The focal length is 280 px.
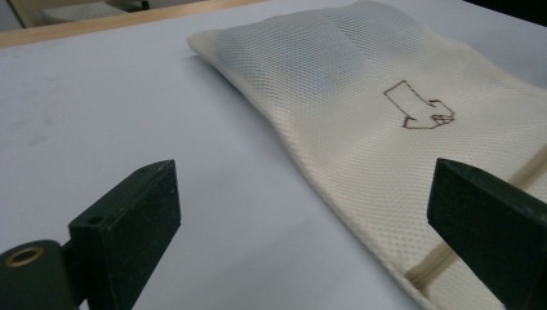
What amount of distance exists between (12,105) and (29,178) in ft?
0.33

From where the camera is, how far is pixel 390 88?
0.890ft

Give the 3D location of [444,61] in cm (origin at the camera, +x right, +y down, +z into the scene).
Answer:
(19.1, -10.5, 31.0)

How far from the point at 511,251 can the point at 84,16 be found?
1.88 metres

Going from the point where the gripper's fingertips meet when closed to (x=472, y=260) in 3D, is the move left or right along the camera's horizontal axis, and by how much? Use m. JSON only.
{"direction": "right", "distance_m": 0.048}

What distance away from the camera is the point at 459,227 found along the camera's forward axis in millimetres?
84

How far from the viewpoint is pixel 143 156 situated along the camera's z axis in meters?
0.21

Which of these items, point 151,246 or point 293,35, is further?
point 293,35

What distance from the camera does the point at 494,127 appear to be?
246 millimetres

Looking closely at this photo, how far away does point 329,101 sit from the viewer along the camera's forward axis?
23.5 centimetres

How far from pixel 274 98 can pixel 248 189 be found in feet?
0.24

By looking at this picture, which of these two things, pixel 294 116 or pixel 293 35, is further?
pixel 293 35

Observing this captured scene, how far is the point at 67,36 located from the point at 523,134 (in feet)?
1.60

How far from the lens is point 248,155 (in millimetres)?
216

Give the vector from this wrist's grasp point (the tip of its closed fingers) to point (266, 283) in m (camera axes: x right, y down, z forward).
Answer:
(-0.014, 0.062, 0.038)

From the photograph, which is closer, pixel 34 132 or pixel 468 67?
pixel 34 132

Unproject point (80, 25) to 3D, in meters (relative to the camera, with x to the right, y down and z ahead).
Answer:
(-0.249, -0.168, 0.358)

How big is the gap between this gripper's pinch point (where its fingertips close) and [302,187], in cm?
8.6

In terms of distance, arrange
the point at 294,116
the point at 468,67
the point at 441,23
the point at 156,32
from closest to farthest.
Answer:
the point at 294,116
the point at 468,67
the point at 156,32
the point at 441,23

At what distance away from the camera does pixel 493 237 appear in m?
0.07

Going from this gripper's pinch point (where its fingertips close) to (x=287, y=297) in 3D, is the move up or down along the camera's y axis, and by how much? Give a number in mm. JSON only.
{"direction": "down", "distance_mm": 68}

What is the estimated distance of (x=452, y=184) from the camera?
0.283ft

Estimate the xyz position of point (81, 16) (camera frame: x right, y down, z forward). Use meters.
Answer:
(-0.998, -0.723, 1.445)

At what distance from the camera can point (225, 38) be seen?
27.1 cm

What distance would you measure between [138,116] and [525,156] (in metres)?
0.32

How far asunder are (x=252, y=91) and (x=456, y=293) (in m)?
0.19

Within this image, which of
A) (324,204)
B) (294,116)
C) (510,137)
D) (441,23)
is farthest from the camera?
(441,23)
